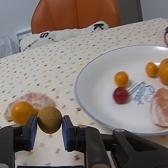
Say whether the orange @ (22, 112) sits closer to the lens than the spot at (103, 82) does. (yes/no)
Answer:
Yes.
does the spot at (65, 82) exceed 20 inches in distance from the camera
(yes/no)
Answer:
No.
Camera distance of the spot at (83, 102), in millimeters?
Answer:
224
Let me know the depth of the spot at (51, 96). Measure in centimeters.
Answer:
30.8
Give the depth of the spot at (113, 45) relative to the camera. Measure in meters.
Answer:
0.419
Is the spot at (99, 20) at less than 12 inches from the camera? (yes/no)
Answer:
No.
